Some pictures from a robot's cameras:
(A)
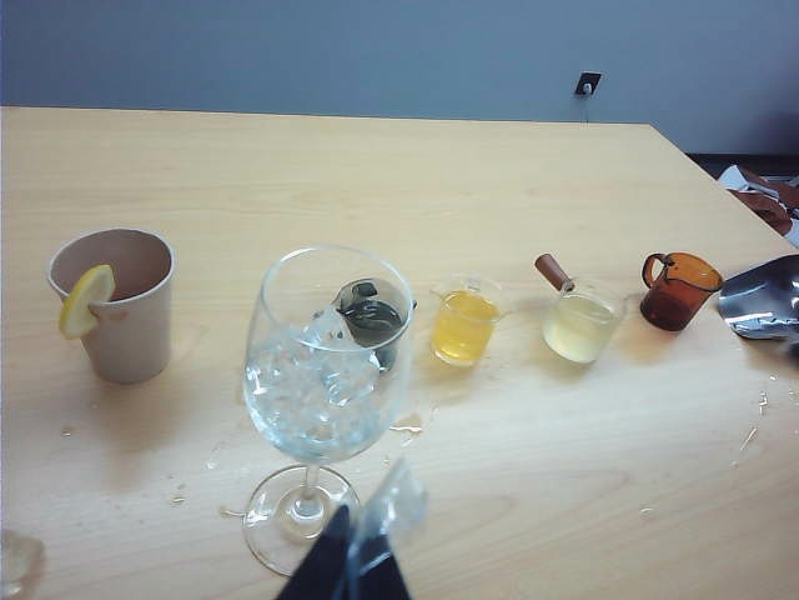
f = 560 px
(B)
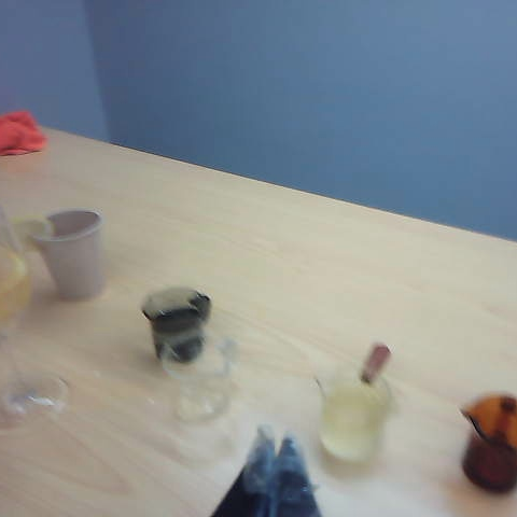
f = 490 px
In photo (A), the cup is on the right.
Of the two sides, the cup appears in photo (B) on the left.
